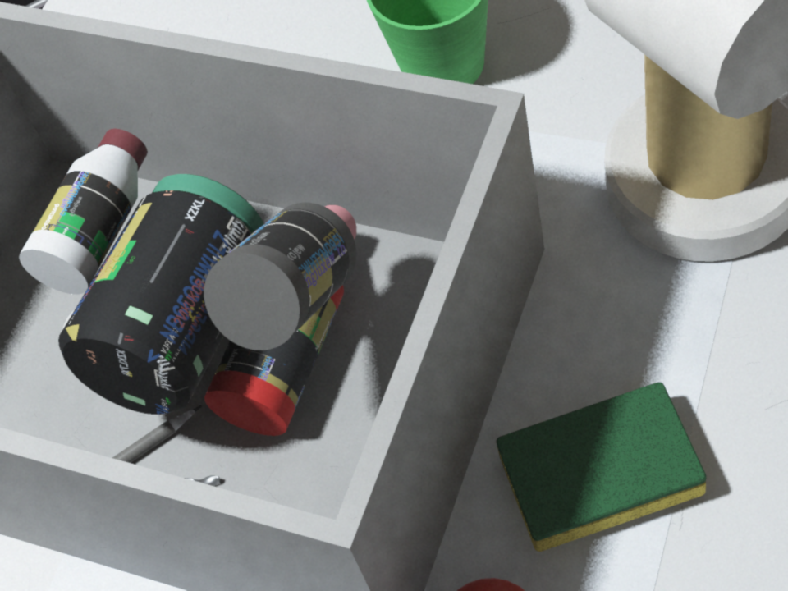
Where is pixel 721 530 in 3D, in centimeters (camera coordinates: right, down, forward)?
(19.9, 14.3, 90.1)

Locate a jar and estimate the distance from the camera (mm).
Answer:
(157, 297), 892 mm

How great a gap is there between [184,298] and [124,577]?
190mm

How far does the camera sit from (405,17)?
1.118 meters

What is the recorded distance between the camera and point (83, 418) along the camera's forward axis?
3.317 feet

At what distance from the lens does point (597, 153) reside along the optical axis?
1063 millimetres

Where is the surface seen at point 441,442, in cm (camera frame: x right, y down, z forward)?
(2.8, 8.6, 87.4)

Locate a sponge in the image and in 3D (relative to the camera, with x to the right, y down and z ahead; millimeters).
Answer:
[601,466], at (127, 105, 909)

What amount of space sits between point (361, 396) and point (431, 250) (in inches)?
4.78

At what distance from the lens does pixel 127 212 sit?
3.116 ft

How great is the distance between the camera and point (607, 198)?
1041 millimetres

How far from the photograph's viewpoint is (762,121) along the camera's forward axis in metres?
0.938

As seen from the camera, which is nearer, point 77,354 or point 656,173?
point 77,354

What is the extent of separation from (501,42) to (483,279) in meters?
0.307

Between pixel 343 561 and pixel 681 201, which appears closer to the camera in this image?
pixel 343 561

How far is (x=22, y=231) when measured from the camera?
1105 mm

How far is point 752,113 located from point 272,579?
1.285ft

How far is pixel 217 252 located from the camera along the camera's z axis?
923 mm

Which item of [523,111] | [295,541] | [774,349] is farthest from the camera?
[774,349]
